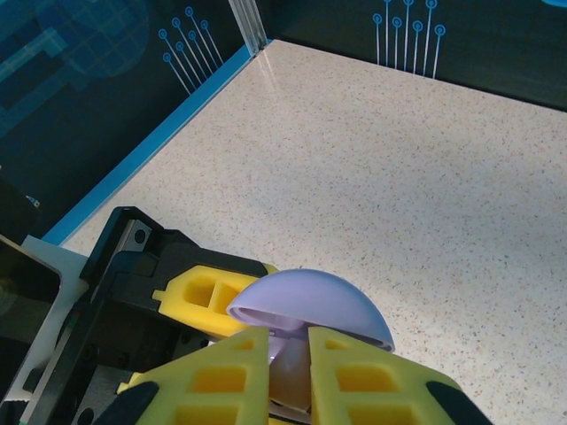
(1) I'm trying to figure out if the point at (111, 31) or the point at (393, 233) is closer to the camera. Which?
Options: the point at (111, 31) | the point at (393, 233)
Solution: the point at (393, 233)
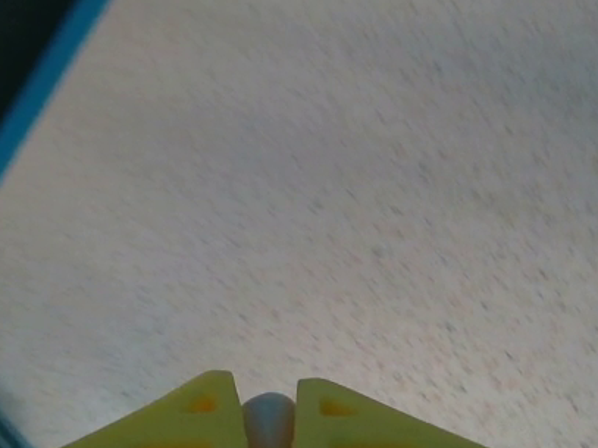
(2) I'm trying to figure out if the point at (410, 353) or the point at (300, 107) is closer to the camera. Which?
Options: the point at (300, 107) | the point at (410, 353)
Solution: the point at (410, 353)
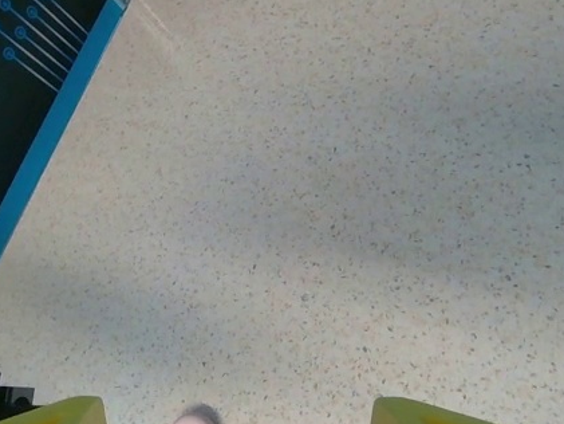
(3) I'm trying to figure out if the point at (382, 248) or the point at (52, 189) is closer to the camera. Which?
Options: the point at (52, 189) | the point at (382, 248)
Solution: the point at (382, 248)
